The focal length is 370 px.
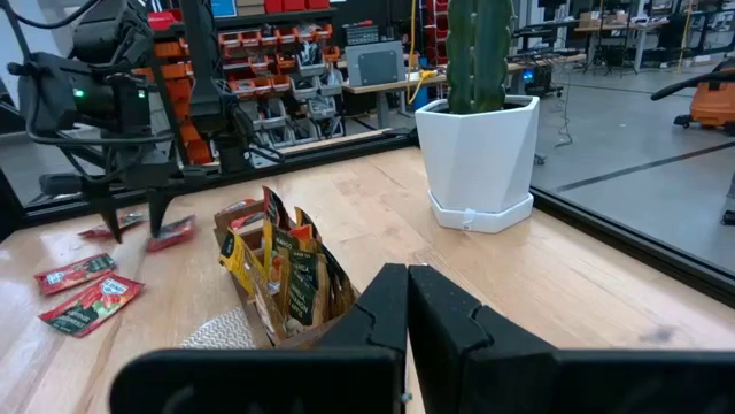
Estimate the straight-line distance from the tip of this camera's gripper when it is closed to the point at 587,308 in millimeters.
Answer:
280

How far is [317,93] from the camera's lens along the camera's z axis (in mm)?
2188

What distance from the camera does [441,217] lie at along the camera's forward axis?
0.467 m

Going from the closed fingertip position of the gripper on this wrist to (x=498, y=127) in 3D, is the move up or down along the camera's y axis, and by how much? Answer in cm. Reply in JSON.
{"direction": "up", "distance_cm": 10.6}

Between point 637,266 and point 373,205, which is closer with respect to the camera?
point 637,266

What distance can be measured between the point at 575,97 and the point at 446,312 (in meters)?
5.866

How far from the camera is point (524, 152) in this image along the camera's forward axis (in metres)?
0.413

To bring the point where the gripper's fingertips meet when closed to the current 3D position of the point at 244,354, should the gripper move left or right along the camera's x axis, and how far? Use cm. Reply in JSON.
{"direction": "left", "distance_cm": 2.2}

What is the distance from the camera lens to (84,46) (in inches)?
16.73

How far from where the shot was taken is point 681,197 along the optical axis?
7.417 ft

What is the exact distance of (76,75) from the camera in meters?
0.401

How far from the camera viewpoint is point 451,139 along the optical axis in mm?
406

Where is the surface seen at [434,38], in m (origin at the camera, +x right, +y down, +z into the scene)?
(0.765, -2.016, 4.351)

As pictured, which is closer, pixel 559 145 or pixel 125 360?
pixel 125 360

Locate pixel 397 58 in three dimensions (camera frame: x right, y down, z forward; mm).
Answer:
(166, -890, 2171)

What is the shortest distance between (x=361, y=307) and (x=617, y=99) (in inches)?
220.10

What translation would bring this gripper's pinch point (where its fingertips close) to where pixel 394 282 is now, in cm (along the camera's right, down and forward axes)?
(-0.5, -0.2, -2.2)

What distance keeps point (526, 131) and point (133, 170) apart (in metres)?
0.456

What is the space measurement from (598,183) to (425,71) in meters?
1.422

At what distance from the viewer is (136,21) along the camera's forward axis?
0.457 m

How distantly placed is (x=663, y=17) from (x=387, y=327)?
578.2 centimetres

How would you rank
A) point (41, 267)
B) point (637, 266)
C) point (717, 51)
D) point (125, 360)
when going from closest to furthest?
point (125, 360), point (637, 266), point (41, 267), point (717, 51)

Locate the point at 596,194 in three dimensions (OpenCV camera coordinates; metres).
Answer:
(1.466, -0.101, 2.386)

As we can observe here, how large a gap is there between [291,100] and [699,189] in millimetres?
2624

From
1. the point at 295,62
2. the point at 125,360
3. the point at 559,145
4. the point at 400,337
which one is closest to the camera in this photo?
the point at 400,337

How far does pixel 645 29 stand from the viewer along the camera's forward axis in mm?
4244

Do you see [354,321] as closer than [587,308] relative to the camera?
Yes
